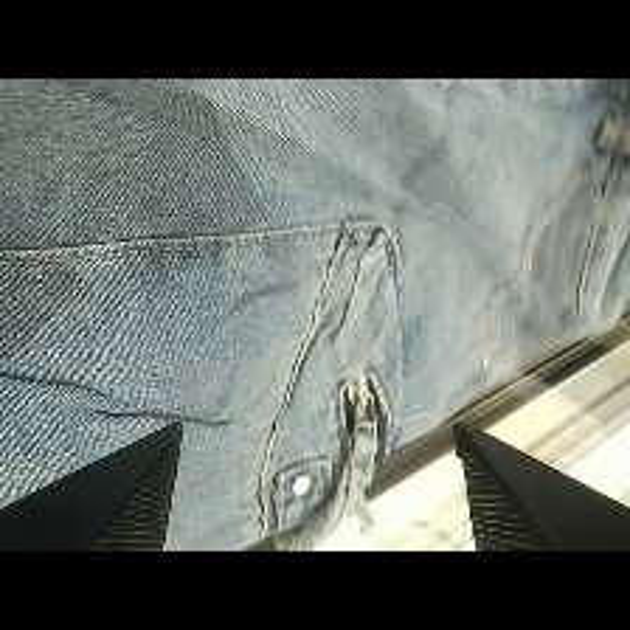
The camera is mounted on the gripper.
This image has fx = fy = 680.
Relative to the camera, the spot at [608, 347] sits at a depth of 16.2in.
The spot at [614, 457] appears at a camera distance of 17.0in.
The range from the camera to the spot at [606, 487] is 17.0in.
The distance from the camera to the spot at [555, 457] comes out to 15.6in.
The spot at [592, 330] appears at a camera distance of 15.7in.
